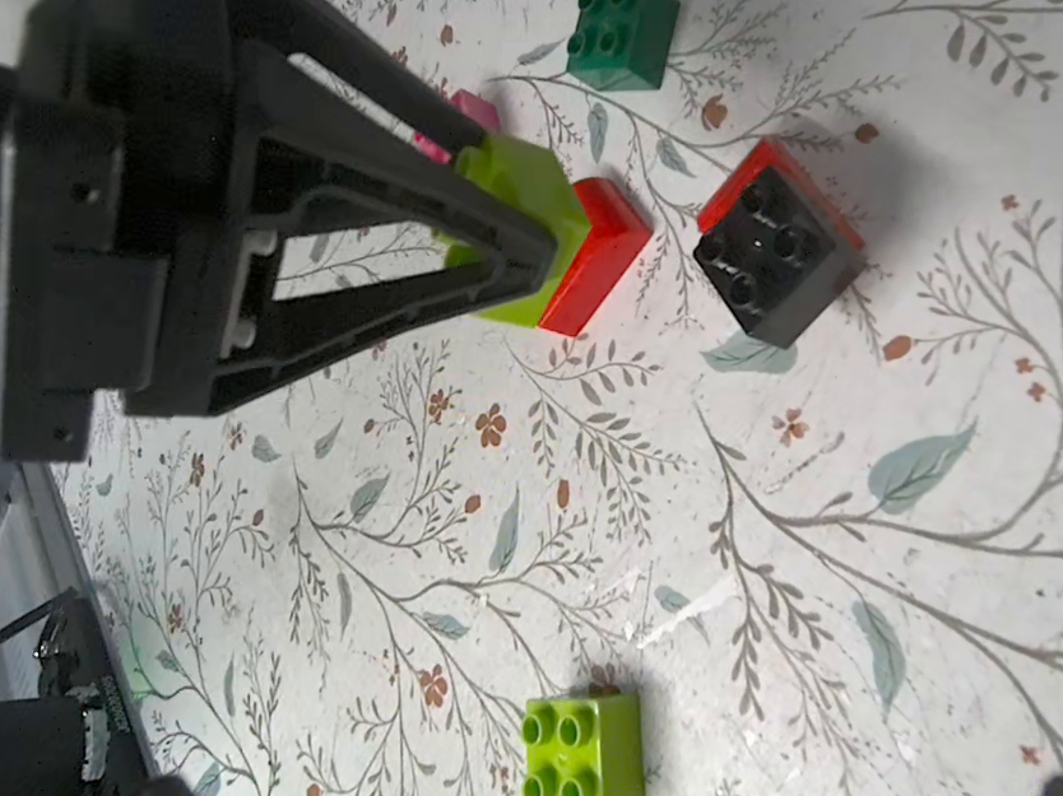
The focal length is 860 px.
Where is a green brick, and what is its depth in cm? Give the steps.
Position in the image: (584, 780)
Opposite edges: (527, 759), (641, 759)
Apparent size = 641 - 527 = 114 px
True size ≈ 3.6 cm
Distance = focal length · true size / apparent size = 860 · 3.6 / 114 = 27.2 cm
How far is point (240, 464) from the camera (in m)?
0.464
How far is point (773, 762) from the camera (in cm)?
23.9
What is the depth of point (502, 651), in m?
0.314
